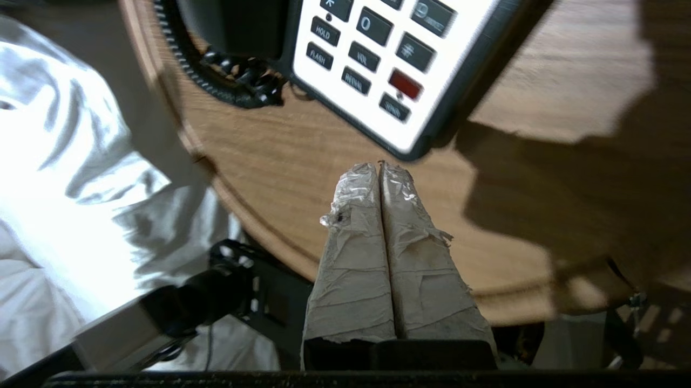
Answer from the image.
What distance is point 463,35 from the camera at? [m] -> 0.118 m.
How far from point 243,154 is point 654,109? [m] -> 0.256 m.
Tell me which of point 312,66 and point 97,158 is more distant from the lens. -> Point 97,158.
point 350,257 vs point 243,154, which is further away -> Point 243,154.
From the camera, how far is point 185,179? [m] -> 0.696 m.
